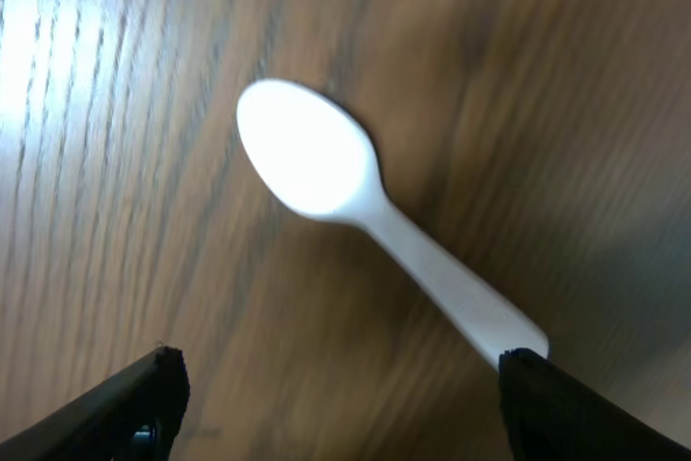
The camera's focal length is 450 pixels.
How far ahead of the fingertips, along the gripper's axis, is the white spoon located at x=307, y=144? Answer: In the pointing direction, the distance still to close between the jaws and the white spoon located at x=307, y=144 is 70 mm.
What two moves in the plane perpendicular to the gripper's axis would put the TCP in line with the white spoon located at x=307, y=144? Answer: The alignment correction needed for the white spoon located at x=307, y=144 in the gripper's own frame is 9 mm left and 29 mm up.
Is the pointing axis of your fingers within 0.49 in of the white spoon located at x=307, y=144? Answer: no
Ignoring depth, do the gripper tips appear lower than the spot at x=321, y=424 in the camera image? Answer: No.
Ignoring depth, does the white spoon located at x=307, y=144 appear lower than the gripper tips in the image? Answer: No.
